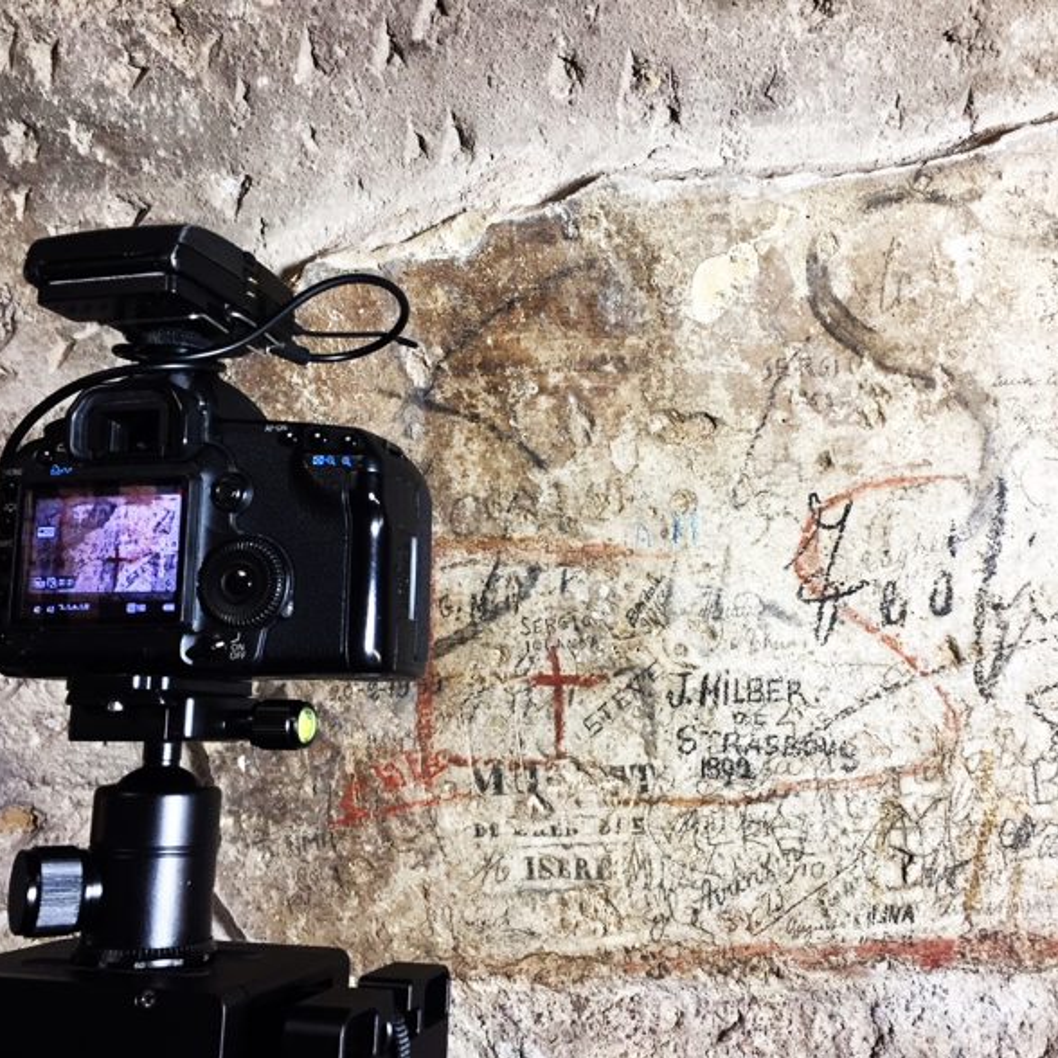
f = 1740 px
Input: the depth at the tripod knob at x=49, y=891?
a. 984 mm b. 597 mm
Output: b. 597 mm
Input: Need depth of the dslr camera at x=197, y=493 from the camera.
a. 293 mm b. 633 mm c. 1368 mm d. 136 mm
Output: b. 633 mm
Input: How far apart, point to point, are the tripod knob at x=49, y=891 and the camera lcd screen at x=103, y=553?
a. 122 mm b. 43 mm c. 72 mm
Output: a. 122 mm
